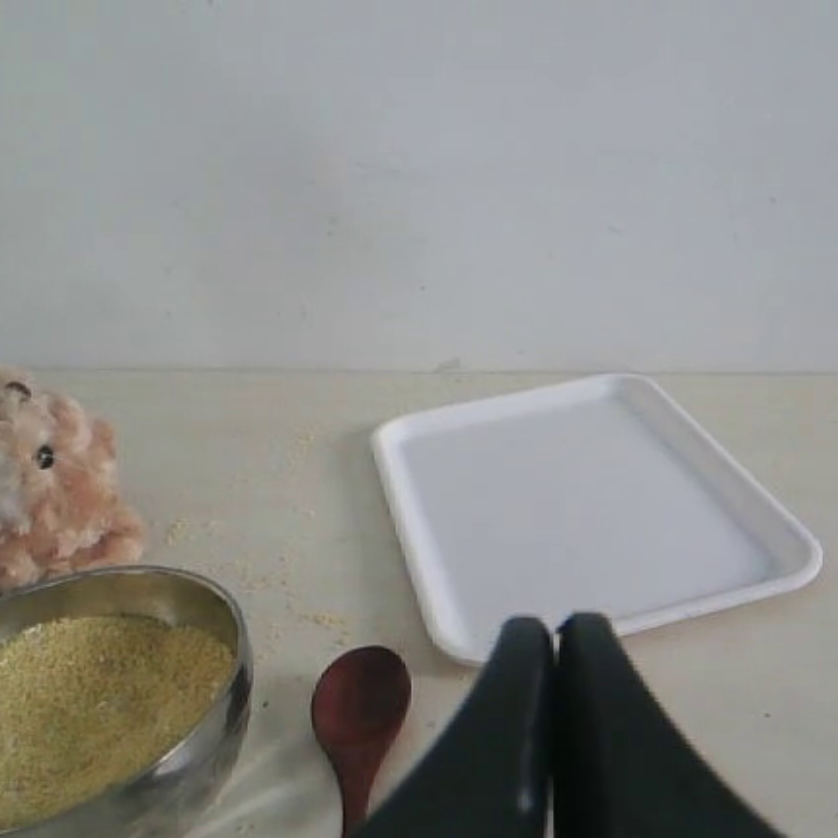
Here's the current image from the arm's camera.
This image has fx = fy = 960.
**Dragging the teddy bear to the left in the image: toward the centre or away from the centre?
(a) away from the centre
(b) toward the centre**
a

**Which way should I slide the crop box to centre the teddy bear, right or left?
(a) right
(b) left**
b

